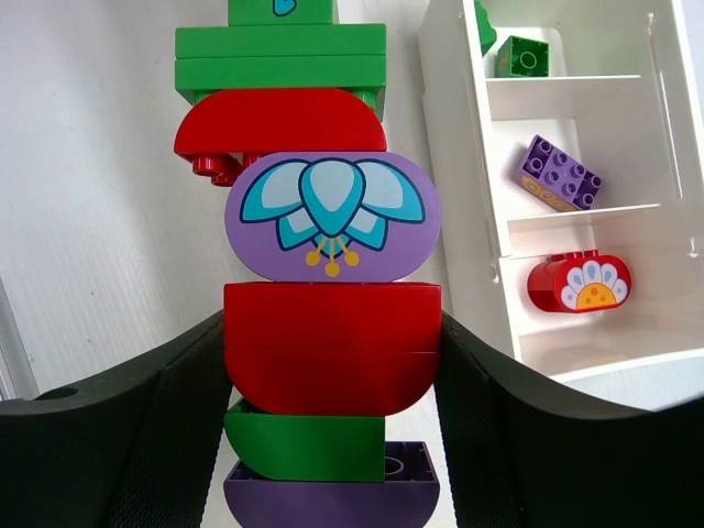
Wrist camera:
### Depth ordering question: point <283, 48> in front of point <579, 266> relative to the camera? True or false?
True.

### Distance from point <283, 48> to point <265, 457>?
119mm.

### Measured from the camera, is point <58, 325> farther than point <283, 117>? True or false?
True.

